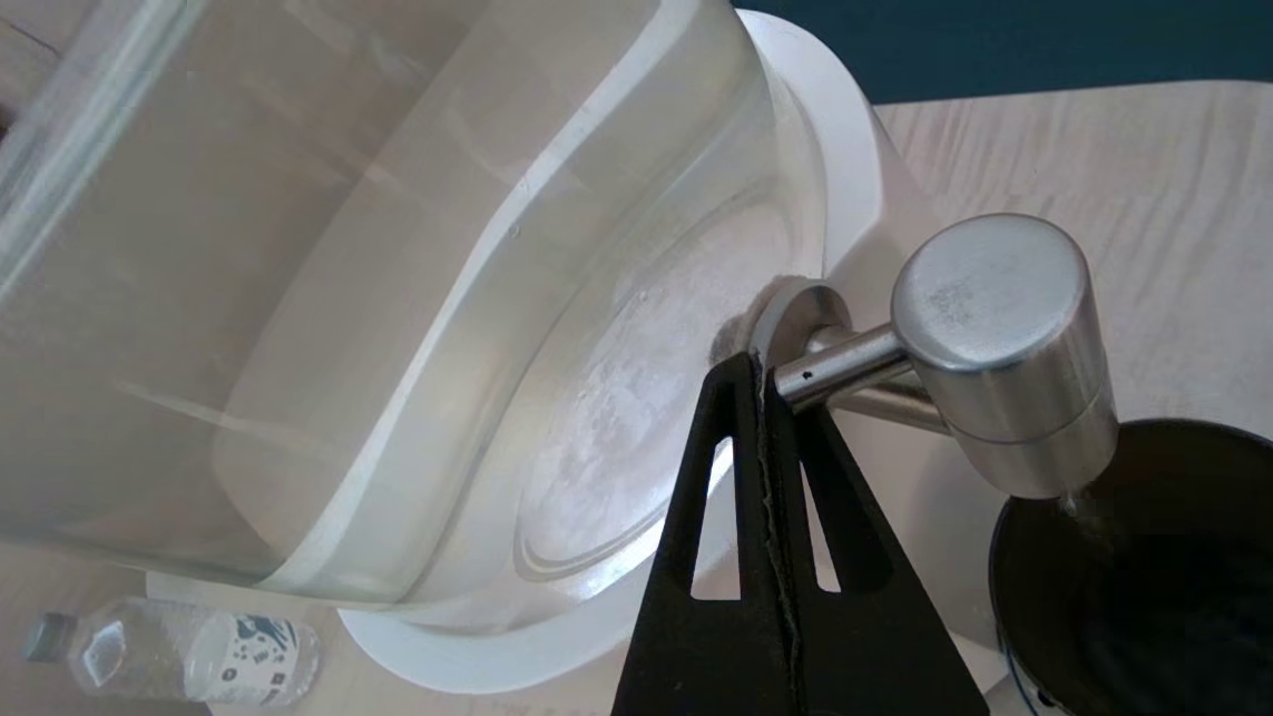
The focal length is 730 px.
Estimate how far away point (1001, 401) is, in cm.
9.3
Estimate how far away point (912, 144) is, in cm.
46.8
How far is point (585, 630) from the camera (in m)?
0.153
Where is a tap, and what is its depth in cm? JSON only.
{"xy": [1005, 333], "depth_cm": 8.8}
